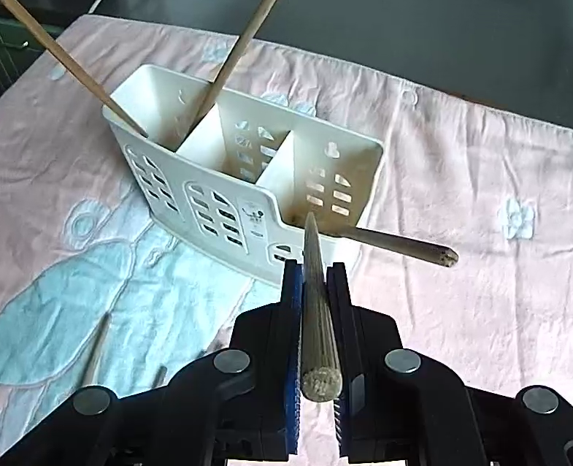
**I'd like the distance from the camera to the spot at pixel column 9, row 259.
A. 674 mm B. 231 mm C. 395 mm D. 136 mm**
C

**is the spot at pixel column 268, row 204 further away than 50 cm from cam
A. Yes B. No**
B

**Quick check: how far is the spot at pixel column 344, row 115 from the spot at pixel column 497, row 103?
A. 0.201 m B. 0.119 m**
A

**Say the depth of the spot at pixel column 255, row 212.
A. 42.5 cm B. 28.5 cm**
B

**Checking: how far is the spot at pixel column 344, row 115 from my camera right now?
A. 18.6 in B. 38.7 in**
A

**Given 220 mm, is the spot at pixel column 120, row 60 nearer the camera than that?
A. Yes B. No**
B

